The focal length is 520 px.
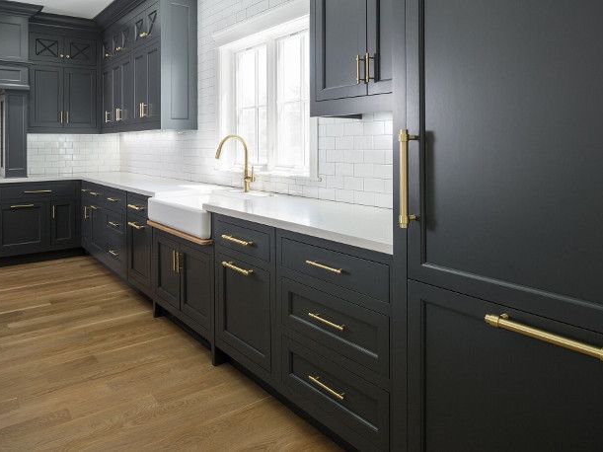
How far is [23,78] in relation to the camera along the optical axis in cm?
553

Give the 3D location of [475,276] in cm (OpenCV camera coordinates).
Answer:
(47, 14, 142)

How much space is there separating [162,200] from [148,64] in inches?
71.5

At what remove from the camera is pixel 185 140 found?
192 inches

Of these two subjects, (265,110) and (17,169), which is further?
(17,169)

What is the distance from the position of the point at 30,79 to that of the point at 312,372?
513 cm

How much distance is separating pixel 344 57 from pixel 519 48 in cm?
114

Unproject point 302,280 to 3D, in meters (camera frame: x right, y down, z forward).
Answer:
(0.00, 0.23, 2.20)

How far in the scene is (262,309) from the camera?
2518 millimetres

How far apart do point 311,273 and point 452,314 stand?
753 mm

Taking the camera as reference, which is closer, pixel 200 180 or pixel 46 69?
pixel 200 180

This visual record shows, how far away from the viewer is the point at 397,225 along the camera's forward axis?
1.66 meters

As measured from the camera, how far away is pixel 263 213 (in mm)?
2528

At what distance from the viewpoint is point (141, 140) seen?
5.87 m

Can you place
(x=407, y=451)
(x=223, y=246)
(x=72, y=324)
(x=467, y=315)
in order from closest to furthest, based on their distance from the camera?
(x=467, y=315), (x=407, y=451), (x=223, y=246), (x=72, y=324)

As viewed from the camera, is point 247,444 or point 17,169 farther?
point 17,169

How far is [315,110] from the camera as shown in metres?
2.51

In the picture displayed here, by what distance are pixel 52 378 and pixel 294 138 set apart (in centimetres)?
206

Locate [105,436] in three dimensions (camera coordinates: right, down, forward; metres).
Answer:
(-0.85, 0.92, 2.28)

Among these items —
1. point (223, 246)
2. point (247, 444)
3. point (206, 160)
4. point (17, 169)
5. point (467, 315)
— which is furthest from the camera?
point (17, 169)

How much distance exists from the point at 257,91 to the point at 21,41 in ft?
10.4

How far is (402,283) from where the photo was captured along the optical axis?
65.9 inches

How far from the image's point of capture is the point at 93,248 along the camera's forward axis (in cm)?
543
